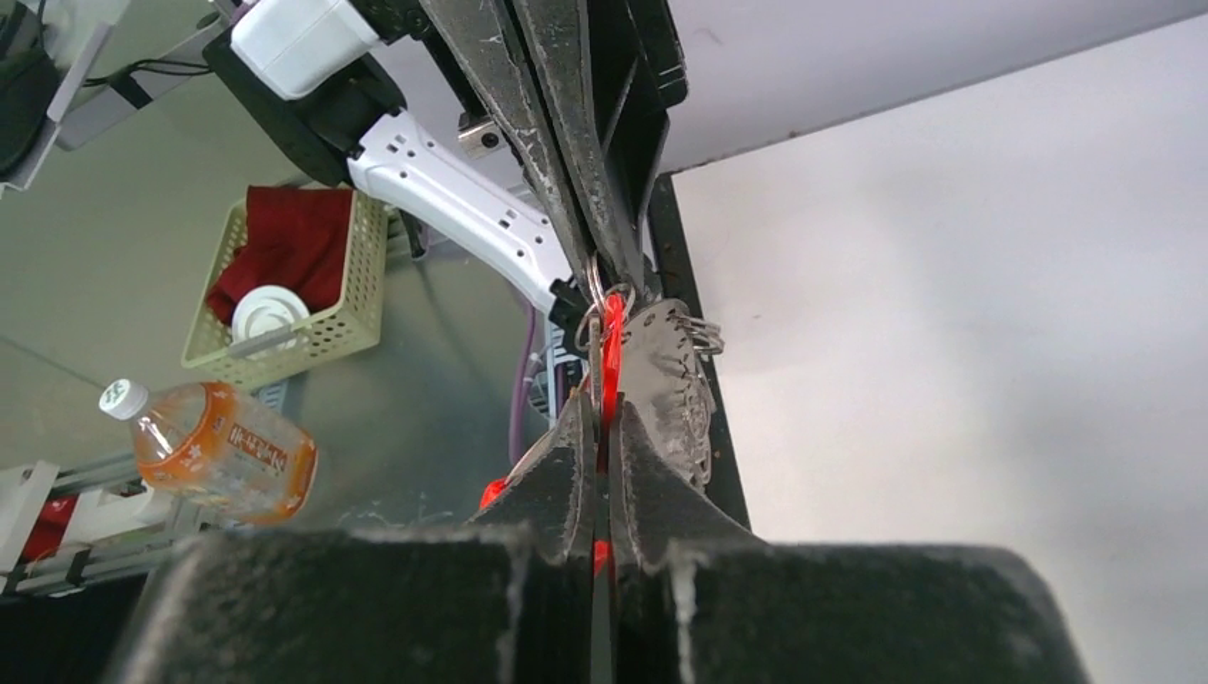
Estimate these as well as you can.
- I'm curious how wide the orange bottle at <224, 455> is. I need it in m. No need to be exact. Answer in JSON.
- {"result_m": 0.10}
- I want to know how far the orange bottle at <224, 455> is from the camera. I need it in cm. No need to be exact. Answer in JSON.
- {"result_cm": 54}
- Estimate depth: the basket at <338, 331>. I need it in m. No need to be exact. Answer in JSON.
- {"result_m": 0.68}
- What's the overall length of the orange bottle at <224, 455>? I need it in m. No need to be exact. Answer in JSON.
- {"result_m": 0.19}
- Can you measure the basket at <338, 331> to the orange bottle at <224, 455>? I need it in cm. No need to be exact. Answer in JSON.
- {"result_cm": 19}
